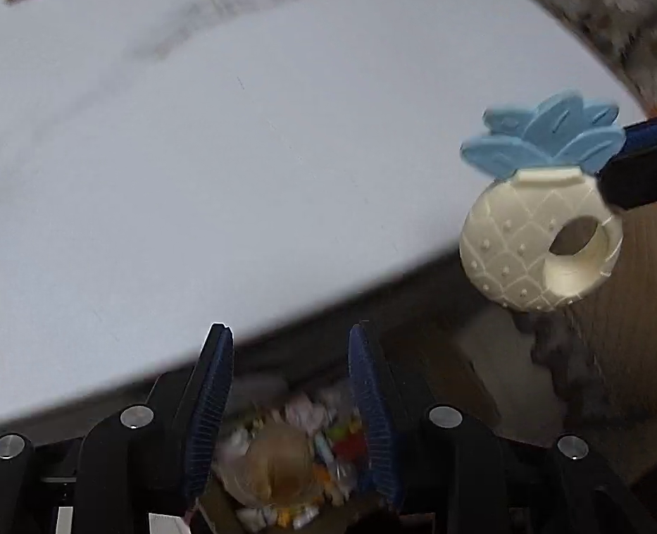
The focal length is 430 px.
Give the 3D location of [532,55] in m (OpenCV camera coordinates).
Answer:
(0.196, -0.192, 0.339)

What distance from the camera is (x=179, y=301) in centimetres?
19.8

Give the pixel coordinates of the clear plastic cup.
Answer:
(277, 463)

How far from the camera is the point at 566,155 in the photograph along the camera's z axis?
109 millimetres

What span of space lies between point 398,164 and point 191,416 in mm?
207

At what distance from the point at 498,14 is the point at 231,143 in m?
0.322

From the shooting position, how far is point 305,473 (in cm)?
64.2

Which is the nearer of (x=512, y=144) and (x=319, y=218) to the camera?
(x=512, y=144)

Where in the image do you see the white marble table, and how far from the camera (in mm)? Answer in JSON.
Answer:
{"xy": [150, 128], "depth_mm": 239}

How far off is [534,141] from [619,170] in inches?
1.11

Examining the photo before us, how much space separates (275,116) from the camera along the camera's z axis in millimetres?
256

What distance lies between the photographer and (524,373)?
0.972 m

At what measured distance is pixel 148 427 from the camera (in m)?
0.075

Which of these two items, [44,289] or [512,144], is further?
[44,289]

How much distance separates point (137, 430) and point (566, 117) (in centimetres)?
12.8

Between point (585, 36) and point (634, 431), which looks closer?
point (634, 431)

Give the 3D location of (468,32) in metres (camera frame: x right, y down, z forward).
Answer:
(0.131, -0.207, 0.336)

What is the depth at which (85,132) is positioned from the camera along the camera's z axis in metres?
0.232

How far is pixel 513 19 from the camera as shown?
367mm
